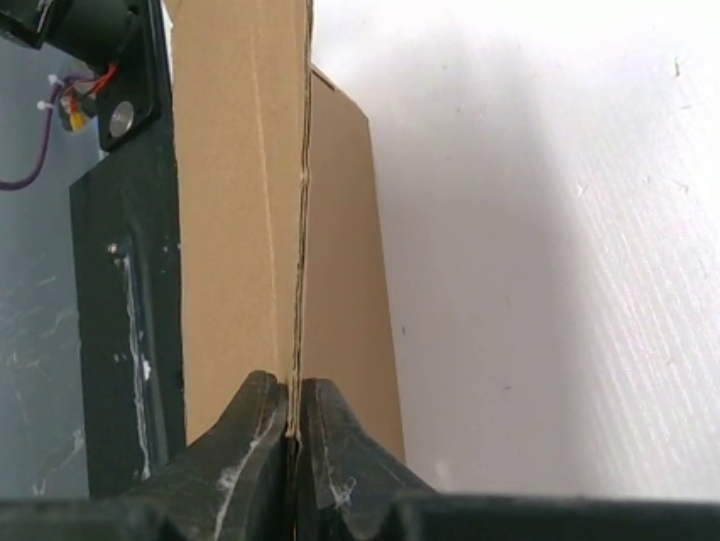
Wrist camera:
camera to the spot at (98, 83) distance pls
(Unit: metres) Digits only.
0.55

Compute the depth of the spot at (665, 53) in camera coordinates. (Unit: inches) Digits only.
12

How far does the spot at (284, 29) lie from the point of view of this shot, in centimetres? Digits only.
16

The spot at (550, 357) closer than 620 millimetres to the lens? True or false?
true

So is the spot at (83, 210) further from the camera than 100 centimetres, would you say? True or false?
false

